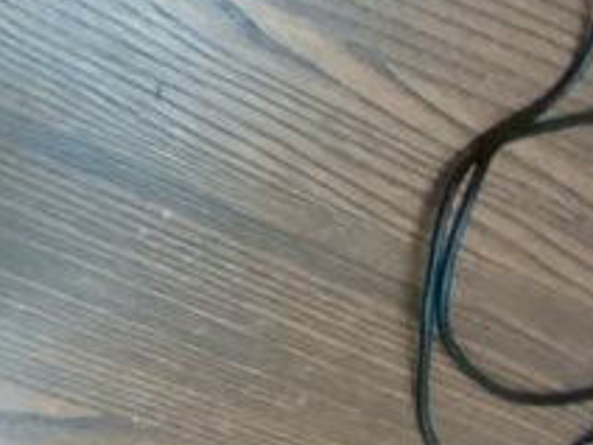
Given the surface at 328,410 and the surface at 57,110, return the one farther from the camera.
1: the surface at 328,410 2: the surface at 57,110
1: the surface at 328,410
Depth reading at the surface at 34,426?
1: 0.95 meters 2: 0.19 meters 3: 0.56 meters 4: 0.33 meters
4: 0.33 meters
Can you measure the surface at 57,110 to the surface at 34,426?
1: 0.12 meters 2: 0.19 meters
1: 0.12 meters
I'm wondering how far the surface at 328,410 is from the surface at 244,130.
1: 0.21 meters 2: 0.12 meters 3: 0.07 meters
2: 0.12 meters
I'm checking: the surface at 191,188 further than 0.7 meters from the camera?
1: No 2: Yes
1: No
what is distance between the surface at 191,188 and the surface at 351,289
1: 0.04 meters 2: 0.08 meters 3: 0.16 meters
2: 0.08 meters
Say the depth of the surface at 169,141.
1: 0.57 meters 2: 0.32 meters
2: 0.32 meters
